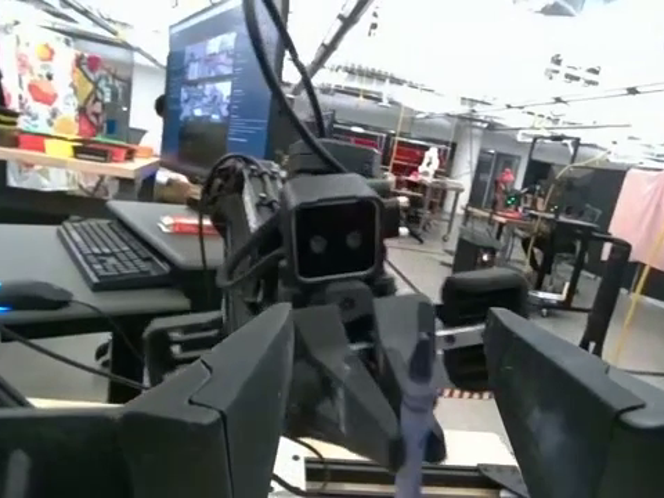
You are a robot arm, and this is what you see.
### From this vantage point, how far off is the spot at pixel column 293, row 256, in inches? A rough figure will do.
10

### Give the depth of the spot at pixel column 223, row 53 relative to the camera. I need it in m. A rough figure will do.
1.09

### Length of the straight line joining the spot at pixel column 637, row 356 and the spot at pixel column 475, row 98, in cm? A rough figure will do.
345

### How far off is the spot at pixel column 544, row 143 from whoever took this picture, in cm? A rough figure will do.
529

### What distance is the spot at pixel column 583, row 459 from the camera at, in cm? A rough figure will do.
7

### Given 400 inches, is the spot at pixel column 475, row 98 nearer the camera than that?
Yes

